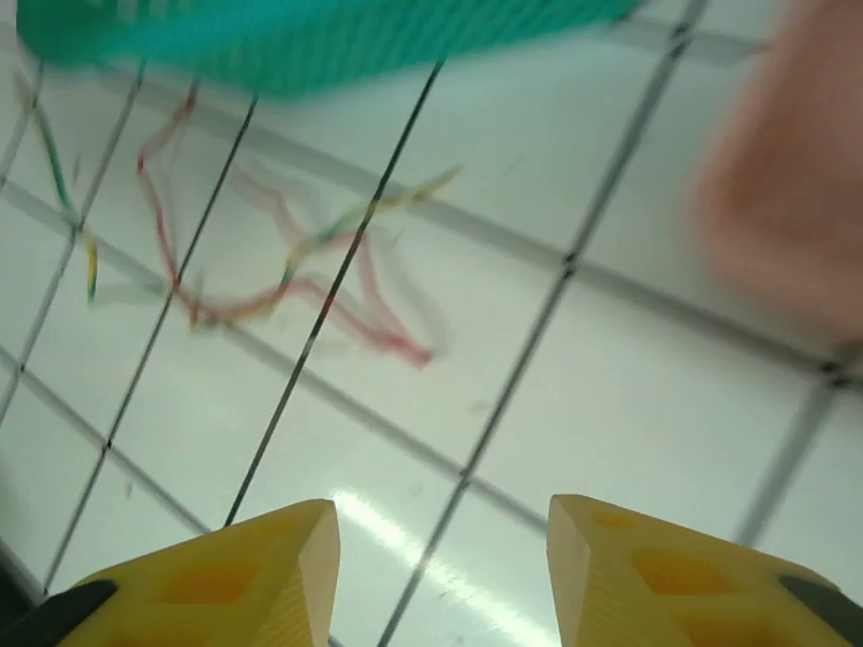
Input: Which half of the picture (right or left) would you mask so that the part of the teal basket at 279,47 stays visible?
Output: right
Input: The teal basket at 279,47 would end up on which side, right or left, if the picture were turned through 360°?
Output: left
